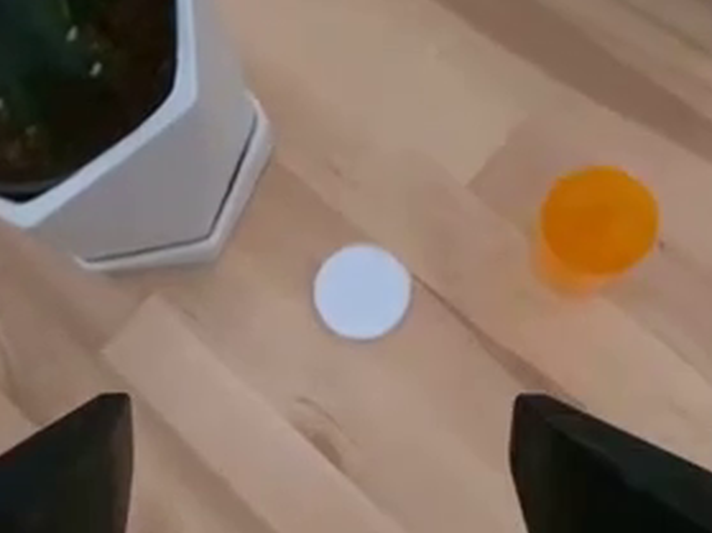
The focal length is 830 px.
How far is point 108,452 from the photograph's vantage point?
8.7 centimetres

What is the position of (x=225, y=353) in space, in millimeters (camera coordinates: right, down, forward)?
(-65, 43, 402)

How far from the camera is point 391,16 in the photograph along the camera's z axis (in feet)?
1.388

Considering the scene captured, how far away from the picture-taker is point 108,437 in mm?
88

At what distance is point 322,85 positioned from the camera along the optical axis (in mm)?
421

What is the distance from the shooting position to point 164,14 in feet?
0.974

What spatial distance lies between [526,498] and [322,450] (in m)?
0.292

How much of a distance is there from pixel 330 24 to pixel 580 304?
0.186 meters

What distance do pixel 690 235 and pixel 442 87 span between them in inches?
5.20

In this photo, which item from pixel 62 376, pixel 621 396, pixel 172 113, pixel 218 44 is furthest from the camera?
pixel 62 376

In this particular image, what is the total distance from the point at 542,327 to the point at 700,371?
0.068 metres

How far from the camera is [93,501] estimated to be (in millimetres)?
82

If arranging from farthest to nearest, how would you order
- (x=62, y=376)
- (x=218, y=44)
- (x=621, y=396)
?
(x=62, y=376) > (x=621, y=396) > (x=218, y=44)

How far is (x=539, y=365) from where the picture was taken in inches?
15.12

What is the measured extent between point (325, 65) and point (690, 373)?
224mm

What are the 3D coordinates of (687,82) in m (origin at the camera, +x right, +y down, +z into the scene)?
(0.151, -0.084, 0.400)

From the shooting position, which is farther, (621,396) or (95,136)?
(621,396)

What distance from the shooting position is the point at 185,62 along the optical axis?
279 millimetres

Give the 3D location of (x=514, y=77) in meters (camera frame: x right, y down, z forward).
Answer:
(0.074, -0.091, 0.410)

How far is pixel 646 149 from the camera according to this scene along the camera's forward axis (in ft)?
1.301

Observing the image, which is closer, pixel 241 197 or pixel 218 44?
pixel 218 44

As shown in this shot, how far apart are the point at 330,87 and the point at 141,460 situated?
21.0 cm

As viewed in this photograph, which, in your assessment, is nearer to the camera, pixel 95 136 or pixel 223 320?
pixel 95 136
